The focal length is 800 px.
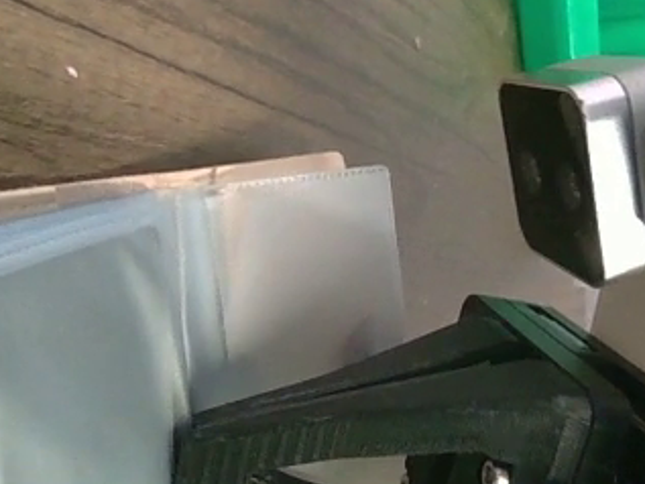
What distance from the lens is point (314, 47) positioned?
24.1 cm

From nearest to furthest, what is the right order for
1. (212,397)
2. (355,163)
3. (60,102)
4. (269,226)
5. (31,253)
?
(31,253)
(60,102)
(212,397)
(269,226)
(355,163)

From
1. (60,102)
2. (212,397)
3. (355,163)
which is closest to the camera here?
(60,102)

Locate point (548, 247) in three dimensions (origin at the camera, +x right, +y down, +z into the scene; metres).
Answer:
(0.051, 0.001, 0.180)

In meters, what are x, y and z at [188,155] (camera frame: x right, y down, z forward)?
(-0.031, -0.020, 0.183)

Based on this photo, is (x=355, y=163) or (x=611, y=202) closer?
(x=611, y=202)

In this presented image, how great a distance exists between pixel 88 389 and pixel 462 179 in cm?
27.0

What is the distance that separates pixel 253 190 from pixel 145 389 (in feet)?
0.201

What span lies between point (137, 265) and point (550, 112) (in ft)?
0.286

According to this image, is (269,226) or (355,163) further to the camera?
(355,163)

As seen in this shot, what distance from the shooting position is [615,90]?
0.151 m

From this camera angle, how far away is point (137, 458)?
148 mm

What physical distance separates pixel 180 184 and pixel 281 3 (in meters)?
0.075

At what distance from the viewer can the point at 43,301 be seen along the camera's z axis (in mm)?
127

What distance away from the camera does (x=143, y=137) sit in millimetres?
169

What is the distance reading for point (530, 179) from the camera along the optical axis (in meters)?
0.181

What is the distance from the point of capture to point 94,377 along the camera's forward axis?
138mm

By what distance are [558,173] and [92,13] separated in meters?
0.099

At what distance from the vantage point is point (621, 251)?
158mm

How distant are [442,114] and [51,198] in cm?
23.6

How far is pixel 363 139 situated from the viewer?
274mm

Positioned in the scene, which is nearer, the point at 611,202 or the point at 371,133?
the point at 611,202

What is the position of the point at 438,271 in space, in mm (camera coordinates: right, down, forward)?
(49, 13, 343)
